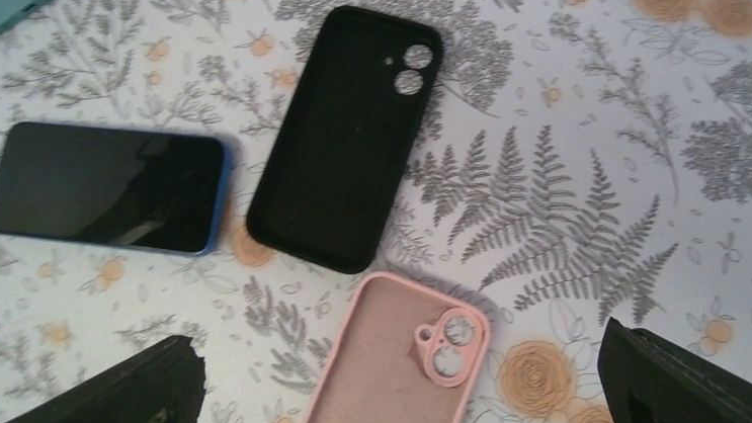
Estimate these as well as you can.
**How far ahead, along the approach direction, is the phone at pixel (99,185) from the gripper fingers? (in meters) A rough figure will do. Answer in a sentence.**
Along the gripper's pointing direction, the phone at pixel (99,185) lies ahead of the fingertips by 0.16m.

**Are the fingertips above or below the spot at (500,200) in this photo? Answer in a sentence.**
The fingertips appear below the spot at (500,200) in the photo.

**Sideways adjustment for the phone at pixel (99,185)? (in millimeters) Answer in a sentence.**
To line the gripper up with the phone at pixel (99,185), it needs to move 187mm left.

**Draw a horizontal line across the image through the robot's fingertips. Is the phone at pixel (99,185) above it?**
Yes.

